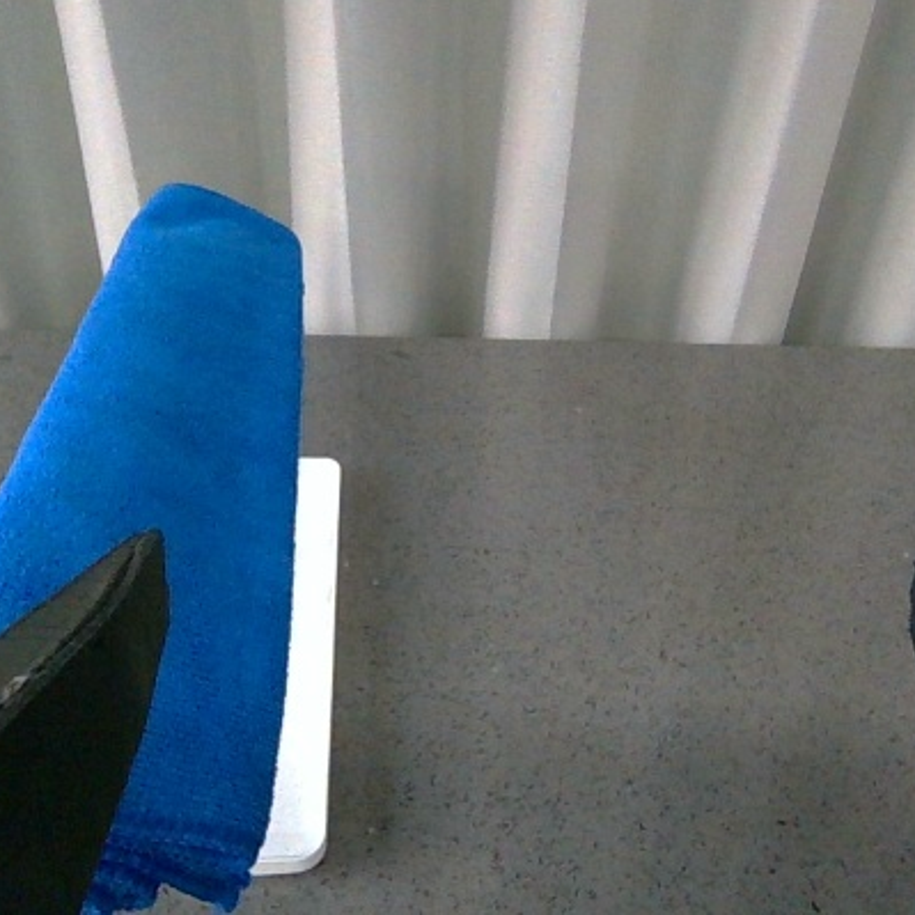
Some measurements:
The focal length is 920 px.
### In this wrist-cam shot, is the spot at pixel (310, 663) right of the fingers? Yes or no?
No.

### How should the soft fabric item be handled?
Grip it firmly, avoid snagging

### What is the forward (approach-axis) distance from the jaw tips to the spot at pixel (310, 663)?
8.9 inches.

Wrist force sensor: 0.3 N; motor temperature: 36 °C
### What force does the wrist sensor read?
0.3 N

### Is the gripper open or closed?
The gripper looks open, with its fingers spread apart.

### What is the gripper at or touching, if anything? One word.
Cloth

